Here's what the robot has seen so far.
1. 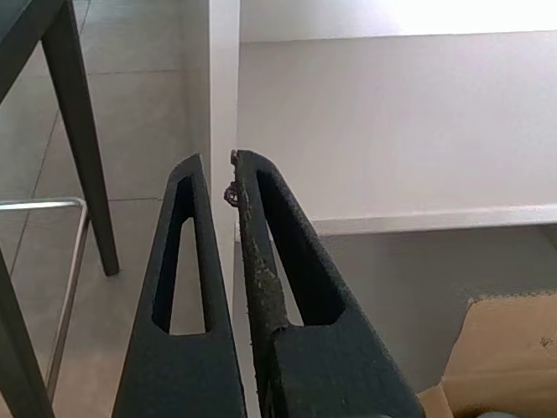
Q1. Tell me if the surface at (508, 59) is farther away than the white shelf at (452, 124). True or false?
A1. True

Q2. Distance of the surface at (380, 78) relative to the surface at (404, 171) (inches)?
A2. 6.8 inches

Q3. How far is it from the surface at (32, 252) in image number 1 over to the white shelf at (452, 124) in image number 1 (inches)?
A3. 31.6 inches

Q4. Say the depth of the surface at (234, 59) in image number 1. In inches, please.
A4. 13.2 inches

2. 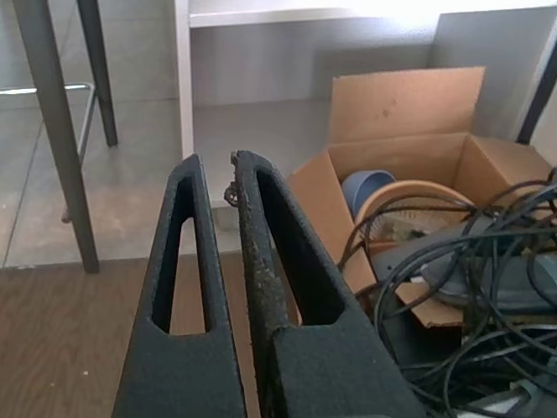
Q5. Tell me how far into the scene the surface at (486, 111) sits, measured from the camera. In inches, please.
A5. 42.5 inches

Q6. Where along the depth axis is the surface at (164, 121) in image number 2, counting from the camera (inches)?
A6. 54.1 inches

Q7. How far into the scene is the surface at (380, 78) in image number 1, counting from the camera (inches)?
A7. 24.3 inches

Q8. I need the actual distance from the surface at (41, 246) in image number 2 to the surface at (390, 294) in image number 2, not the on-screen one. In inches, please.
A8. 27.2 inches

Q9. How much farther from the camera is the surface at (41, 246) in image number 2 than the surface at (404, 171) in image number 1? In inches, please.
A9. 21.0 inches

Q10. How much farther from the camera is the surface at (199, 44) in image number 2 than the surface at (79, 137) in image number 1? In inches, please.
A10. 15.5 inches

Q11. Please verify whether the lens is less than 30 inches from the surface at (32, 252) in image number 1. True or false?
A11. False

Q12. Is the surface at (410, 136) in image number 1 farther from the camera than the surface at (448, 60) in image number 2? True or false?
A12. False

